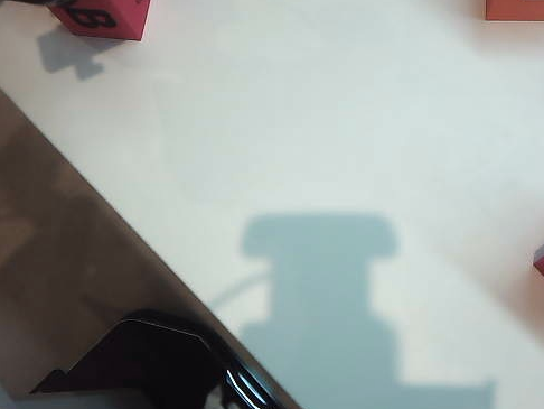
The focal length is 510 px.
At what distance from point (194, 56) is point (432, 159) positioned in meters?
0.168

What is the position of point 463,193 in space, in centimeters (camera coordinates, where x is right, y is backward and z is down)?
(11.2, -29.9, -0.6)

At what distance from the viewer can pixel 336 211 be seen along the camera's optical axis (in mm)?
307

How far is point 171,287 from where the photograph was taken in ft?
3.487

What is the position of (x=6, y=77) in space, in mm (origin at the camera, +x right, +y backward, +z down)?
(-184, -359, -88)

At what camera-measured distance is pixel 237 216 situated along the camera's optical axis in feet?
1.032

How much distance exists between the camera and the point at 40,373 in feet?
3.521

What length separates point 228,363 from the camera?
93.8 cm

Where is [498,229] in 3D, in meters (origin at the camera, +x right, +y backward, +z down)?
(0.129, -0.291, 0.014)

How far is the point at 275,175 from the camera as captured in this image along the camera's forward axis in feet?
1.040

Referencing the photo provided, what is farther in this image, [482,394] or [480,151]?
[480,151]

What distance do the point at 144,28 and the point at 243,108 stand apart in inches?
3.62

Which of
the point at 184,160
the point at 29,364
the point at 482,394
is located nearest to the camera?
the point at 482,394

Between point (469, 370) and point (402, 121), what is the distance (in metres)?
0.149

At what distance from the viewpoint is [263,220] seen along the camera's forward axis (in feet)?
1.023

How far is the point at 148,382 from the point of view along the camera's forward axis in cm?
91.7

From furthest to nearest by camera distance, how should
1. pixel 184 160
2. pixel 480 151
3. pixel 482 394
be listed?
pixel 184 160 → pixel 480 151 → pixel 482 394

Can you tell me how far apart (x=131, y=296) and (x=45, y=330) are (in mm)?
204

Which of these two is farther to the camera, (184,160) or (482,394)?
(184,160)

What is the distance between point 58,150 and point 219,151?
0.364 ft

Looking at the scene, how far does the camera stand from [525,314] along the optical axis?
0.917ft

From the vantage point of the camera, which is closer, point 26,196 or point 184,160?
point 184,160

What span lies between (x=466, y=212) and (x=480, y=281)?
1.59 inches
